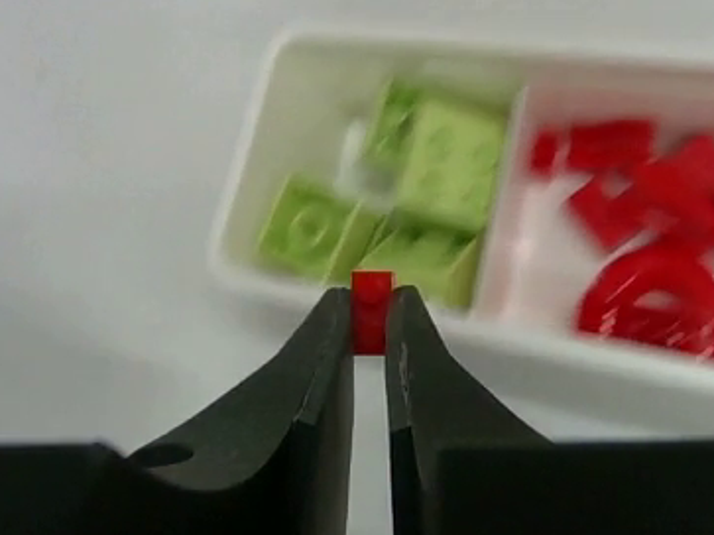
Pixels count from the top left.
<question>Straight-line distance, point (284, 54) to point (333, 323), in cm?</question>
<answer>~17.2 centimeters.</answer>
<question>Which is the far one, point (122, 203) or point (284, 54)?</question>
<answer>Point (122, 203).</answer>
<question>Who is nearer to the camera, point (99, 40) or point (453, 360)?</question>
<answer>Point (453, 360).</answer>
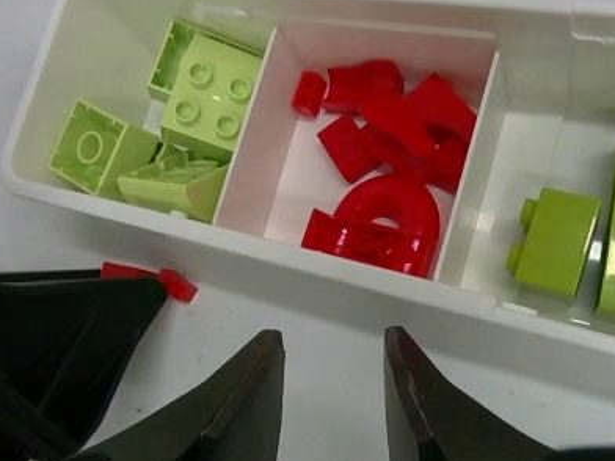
<question>Straight-line distance, point (198, 13) to point (41, 192), in cm?</question>
<answer>~9.2 centimeters.</answer>
<question>Which is the far one, point (245, 358) or point (386, 77)?</question>
<answer>Point (386, 77).</answer>
<question>Who is nearer to the camera, point (604, 235) or point (127, 8)?</question>
<answer>Point (604, 235).</answer>
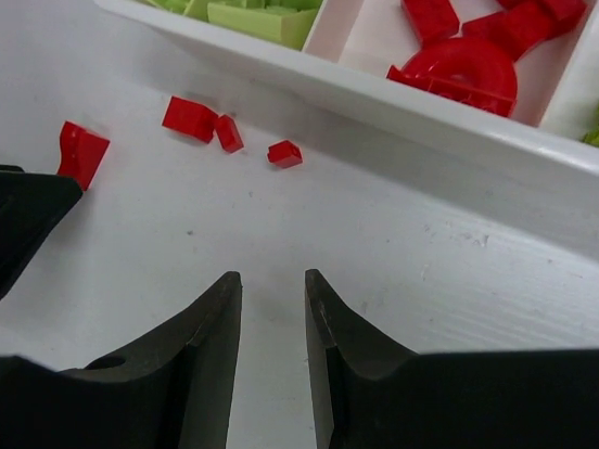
<question>Straight-line distance, point (168, 122) to point (268, 151), in cm?</question>
<answer>~5.4 centimeters.</answer>
<question>Which is the far one, point (91, 259) or point (434, 316)?</question>
<answer>Point (91, 259).</answer>
<question>Who is nearer to the camera, point (7, 315) or point (268, 151)?</question>
<answer>Point (268, 151).</answer>
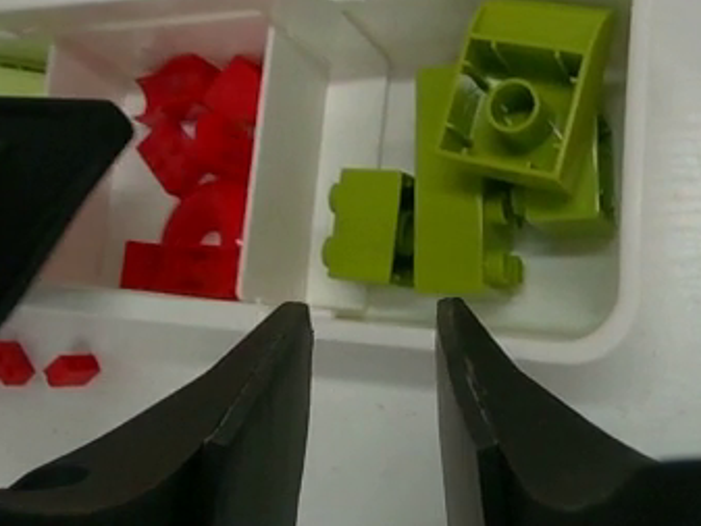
<question>Straight-line distance, point (379, 491) to point (371, 200), in cm?</question>
<answer>~9.0 centimeters.</answer>
<question>Which is the far one, point (229, 244) or point (469, 414)?</question>
<answer>Point (229, 244).</answer>
